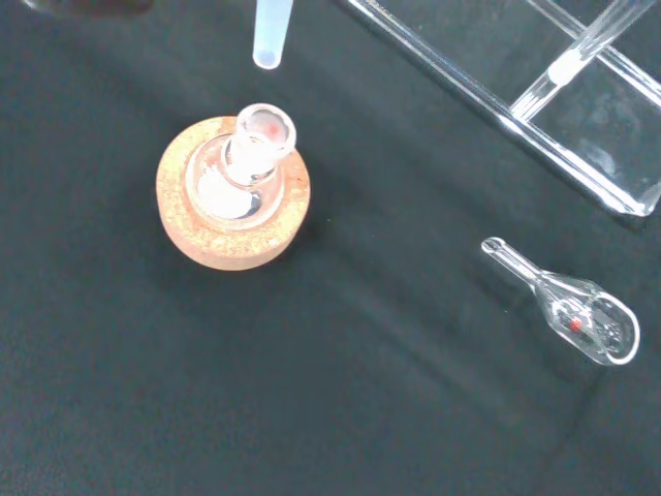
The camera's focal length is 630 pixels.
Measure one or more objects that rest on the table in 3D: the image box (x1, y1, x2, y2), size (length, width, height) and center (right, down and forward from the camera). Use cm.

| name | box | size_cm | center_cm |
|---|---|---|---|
| pear-shaped glass flask | [481, 238, 639, 365] | [10.5, 3.1, 2.8] | [13.4, 3.0, 36.9] |

